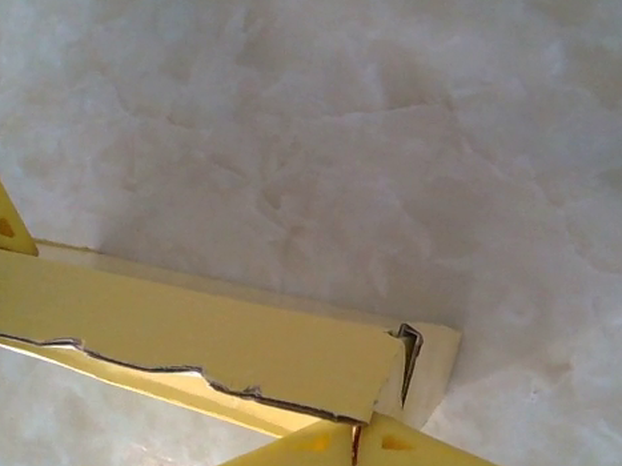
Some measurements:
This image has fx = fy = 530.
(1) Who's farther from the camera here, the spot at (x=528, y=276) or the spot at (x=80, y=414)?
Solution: the spot at (x=80, y=414)
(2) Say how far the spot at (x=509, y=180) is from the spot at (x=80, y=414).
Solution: 25.2cm
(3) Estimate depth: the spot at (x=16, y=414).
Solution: 29.9cm
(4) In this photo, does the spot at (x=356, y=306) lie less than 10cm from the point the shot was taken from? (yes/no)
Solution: no
